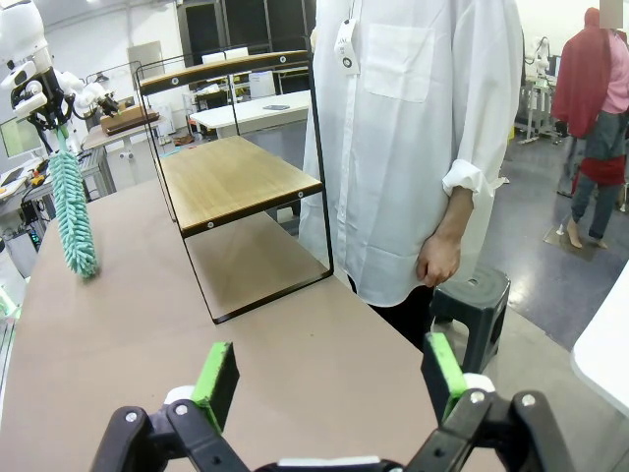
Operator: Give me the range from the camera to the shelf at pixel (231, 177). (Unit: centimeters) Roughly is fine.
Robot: 55 centimeters.
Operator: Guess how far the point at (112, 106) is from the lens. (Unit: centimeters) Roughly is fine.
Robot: 202 centimeters.
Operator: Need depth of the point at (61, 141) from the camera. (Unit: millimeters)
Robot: 632 millimeters.
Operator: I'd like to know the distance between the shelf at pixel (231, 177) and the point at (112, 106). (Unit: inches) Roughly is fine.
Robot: 83 inches.
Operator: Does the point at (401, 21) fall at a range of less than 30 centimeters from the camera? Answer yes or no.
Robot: No.
